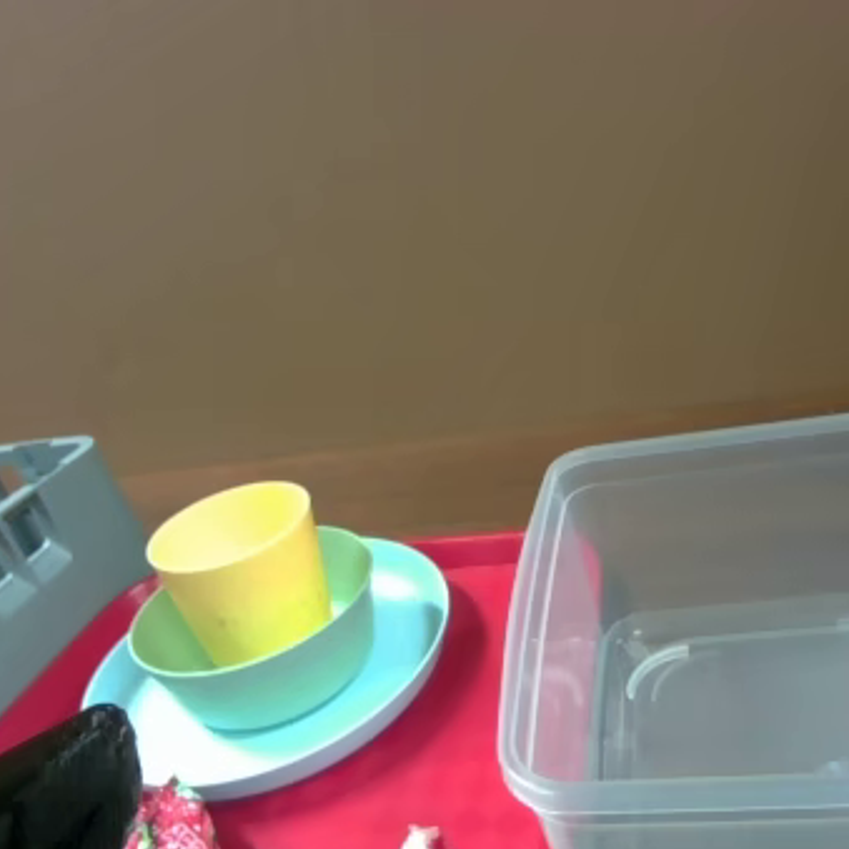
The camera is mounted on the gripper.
Is the yellow cup narrow enough for the fingers, given they open to 5cm? True or false? Answer: false
In the image, going from the red tray at (314,835) to the yellow cup, is the direction up or down? Answer: up
Which way sideways should the yellow cup move so that it sits halfway across the photo horizontally? Answer: right
